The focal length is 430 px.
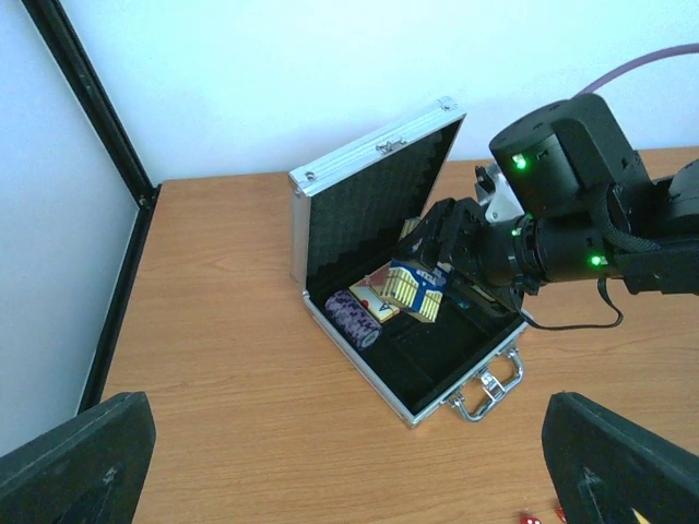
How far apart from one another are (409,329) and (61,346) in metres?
0.431

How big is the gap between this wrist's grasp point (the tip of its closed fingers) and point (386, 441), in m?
0.407

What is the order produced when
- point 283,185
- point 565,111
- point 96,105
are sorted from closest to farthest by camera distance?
point 565,111 < point 96,105 < point 283,185

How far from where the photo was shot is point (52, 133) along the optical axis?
0.535 m

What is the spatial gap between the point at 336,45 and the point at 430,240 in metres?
0.372

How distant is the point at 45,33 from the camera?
1.726 feet

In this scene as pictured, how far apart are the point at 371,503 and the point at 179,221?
495mm

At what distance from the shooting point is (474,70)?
64.0cm

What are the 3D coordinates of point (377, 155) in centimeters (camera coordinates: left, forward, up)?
(-3.0, 40.4, 10.3)

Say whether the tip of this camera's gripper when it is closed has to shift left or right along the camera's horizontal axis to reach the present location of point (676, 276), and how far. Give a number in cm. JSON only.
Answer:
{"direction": "right", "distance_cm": 18.7}

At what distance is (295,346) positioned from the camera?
54.0cm

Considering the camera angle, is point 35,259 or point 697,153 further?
point 697,153

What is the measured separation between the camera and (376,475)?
446 millimetres

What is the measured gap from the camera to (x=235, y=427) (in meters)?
0.478

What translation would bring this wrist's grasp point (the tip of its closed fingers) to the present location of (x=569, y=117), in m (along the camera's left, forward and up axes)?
(-0.130, 0.151, 0.120)

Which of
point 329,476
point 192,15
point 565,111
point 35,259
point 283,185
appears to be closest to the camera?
point 565,111

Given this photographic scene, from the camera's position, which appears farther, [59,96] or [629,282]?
[59,96]

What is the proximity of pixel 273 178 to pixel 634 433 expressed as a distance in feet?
2.350

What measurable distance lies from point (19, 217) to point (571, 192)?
54.1 centimetres

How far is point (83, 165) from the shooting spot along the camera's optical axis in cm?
59.6

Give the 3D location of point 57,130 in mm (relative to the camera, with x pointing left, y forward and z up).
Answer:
(370, 543, 172)

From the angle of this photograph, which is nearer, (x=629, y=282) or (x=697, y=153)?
(x=629, y=282)

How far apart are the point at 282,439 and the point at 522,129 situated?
38.8 cm

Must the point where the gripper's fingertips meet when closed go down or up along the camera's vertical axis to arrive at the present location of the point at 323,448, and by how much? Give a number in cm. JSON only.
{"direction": "down", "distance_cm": 16.6}

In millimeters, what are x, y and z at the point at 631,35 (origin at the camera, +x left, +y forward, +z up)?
(-418, 618, 335)

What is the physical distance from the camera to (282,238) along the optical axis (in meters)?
0.655

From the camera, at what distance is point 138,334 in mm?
553
